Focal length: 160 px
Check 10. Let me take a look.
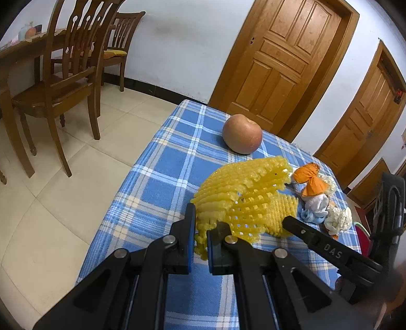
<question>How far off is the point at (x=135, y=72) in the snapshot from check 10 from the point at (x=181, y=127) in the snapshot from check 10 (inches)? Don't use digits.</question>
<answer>Sixty-four inches</answer>
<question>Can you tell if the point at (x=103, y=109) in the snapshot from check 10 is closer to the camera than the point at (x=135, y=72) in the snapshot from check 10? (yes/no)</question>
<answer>Yes</answer>
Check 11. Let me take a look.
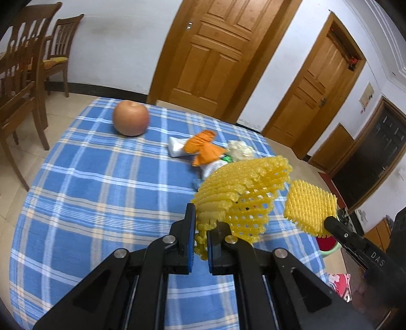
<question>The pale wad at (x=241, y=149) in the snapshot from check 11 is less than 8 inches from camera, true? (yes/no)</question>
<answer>No</answer>
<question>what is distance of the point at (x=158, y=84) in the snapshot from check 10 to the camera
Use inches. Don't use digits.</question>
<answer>Fifty-eight inches</answer>
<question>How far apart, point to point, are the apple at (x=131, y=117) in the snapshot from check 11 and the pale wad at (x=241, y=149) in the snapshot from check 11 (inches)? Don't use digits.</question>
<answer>Nine inches</answer>
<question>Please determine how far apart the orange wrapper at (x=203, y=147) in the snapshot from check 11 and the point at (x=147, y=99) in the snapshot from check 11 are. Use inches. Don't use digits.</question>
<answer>Fifty-eight inches</answer>
